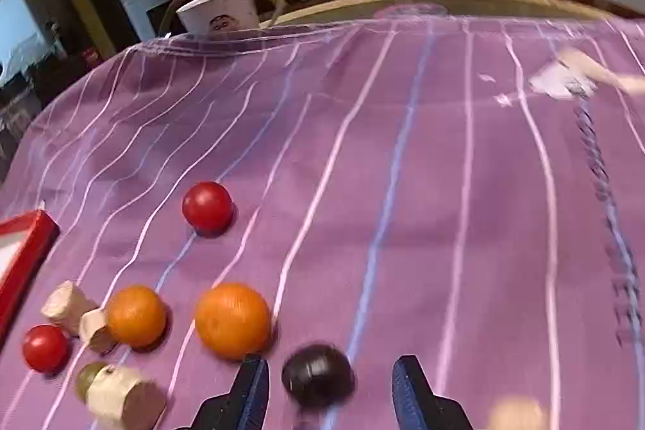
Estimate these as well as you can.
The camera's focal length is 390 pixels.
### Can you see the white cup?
Yep.

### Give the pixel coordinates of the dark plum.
(318, 375)

